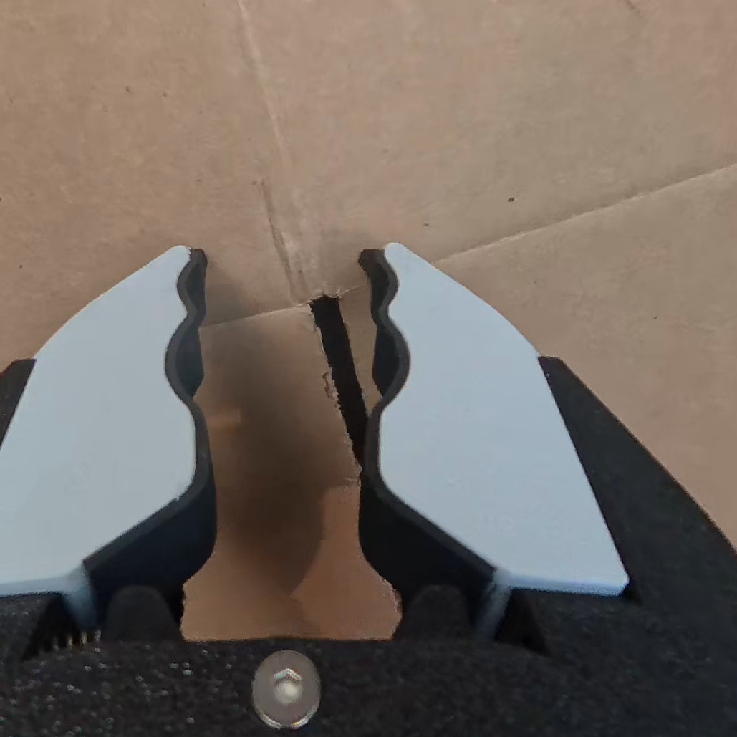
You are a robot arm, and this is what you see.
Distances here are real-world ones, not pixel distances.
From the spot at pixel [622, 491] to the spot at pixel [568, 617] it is 0.02 metres.
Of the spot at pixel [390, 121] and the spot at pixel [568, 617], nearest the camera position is the spot at pixel [568, 617].
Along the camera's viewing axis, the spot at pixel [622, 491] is 0.08 metres out.
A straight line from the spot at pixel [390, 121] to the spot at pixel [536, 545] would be 0.10 metres long.
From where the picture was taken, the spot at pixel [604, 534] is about 0.07 metres away.
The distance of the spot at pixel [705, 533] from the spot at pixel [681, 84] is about 0.12 metres.
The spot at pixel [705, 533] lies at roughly 0.08 metres from the camera.
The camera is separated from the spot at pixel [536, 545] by 0.07 metres.
